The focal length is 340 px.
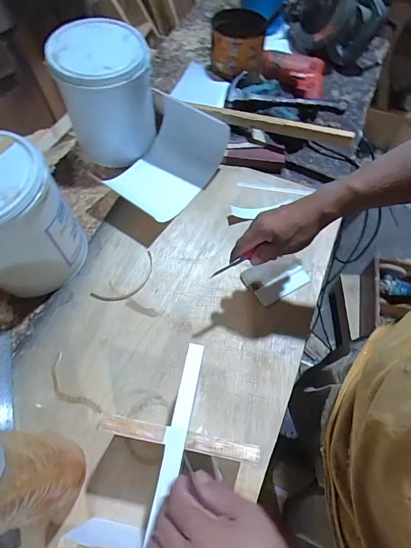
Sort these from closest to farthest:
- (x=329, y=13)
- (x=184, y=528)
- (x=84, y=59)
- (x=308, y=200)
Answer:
(x=184, y=528) < (x=308, y=200) < (x=84, y=59) < (x=329, y=13)

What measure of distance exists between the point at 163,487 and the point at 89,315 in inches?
11.98

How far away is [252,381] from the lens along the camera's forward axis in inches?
20.69

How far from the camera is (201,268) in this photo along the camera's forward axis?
2.003ft

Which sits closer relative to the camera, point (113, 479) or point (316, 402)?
point (113, 479)

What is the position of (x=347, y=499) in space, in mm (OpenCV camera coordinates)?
(147, 234, 348)

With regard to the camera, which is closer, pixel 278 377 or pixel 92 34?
pixel 278 377

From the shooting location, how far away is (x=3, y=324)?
1.854 ft

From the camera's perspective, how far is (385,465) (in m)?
0.257

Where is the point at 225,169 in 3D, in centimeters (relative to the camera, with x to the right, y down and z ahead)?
(4.4, -22.9, 73.6)

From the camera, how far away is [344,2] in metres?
0.759

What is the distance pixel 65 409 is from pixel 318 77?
35.35 inches

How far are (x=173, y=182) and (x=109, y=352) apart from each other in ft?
1.271

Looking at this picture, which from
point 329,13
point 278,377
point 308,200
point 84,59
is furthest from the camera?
point 329,13

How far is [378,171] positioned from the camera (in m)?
0.384

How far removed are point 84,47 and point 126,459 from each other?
700 mm

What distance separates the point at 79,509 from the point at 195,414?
186 millimetres

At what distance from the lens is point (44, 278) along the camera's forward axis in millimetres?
552

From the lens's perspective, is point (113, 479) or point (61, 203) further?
point (61, 203)

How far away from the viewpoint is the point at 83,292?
0.586 metres

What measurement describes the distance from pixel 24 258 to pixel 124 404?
267 mm

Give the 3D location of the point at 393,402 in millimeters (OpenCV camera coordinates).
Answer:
(144, 98, 258)

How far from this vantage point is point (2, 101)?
105.7 cm
